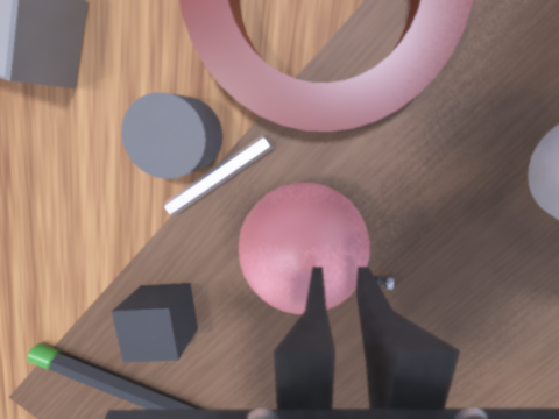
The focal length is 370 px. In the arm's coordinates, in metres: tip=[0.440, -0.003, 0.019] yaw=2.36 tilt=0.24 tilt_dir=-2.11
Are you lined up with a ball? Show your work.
Ball: pixel (301, 243)
Going straight down, the gripper lands at: (337, 247)
Gap right in the picture ~ -0.013 m
Gap up in the picture ~ 0.003 m
Picture right, in the arm's axes = (cos(yaw), sin(yaw)) = (cos(2.36), sin(2.36)) = (-0.710, 0.704)
Picture up, in the arm's axes = (-sin(yaw), cos(yaw)) = (-0.704, -0.710)
Move = gap right * picture right + gap up * picture up = -0.013 * (-0.710, 0.704) + 0.003 * (-0.704, -0.710) = (0.007, -0.011) m
Goal = tip + move = (0.440, -0.003) + (0.007, -0.011) = (0.447, -0.014) m
Distance to move = sqrt(0.007**2 + (-0.011)**2) = 0.013 m
Lined up (within 0.02 m)? 0.013 < 0.02, so yes
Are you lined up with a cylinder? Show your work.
Cylinder: pixel (170, 134)
Going straight down, the gripper lands at: (337, 247)
Gap right in the picture ~ -0.071 m
Gap up in the picture ~ 0.040 m
Picture right, in the arm's axes = (cos(yaw), sin(yaw)) = (cos(2.36), sin(2.36)) = (-0.710, 0.704)
Picture up, in the arm's axes = (-sin(yaw), cos(yaw)) = (-0.704, -0.710)
Move = gap right * picture right + gap up * picture up = -0.071 * (-0.710, 0.704) + 0.040 * (-0.704, -0.710) = (0.022, -0.078) m
Goal = tip + move = (0.440, -0.003) + (0.022, -0.078) = (0.462, -0.081) m
Distance to move = sqrt(0.022**2 + (-0.078)**2) = 0.081 m
Lined up (within 0.02 m)? 0.081 >= 0.02, so no
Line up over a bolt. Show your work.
Bolt: pixel (387, 282)
Going straight down, the gripper lands at: (337, 247)
Gap right in the picture ~ 0.028 m
Gap up in the picture ~ -0.034 m
Picture right, in the arm's axes = (cos(yaw), sin(yaw)) = (cos(2.36), sin(2.36)) = (-0.710, 0.704)
Picture up, in the arm's axes = (-sin(yaw), cos(yaw)) = (-0.704, -0.710)
Move = gap right * picture right + gap up * picture up = 0.028 * (-0.710, 0.704) + (-0.034) * (-0.704, -0.710) = (0.004, 0.044) m
Goal = tip + move = (0.440, -0.003) + (0.004, 0.044) = (0.444, 0.041) m
Distance to move = sqrt(0.004**2 + 0.044**2) = 0.044 m
Lined up to begin with (within 0.02 m)? 0.044 >= 0.02, so no
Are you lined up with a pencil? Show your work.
Pencil: pixel (104, 380)
Going straight down, the gripper lands at: (337, 247)
Gap right in the picture ~ -0.127 m
Gap up in the picture ~ -0.098 m
Picture right, in the arm's axes = (cos(yaw), sin(yaw)) = (cos(2.36), sin(2.36)) = (-0.710, 0.704)
Picture up, in the arm's axes = (-sin(yaw), cos(yaw)) = (-0.704, -0.710)
Move = gap right * picture right + gap up * picture up = -0.127 * (-0.710, 0.704) + (-0.098) * (-0.704, -0.710) = (0.159, -0.020) m
Goal = tip + move = (0.440, -0.003) + (0.159, -0.020) = (0.599, -0.023) m
Distance to move = sqrt(0.159**2 + (-0.020)**2) = 0.160 m
Lined up (within 0.02 m)? 0.160 >= 0.02, so no
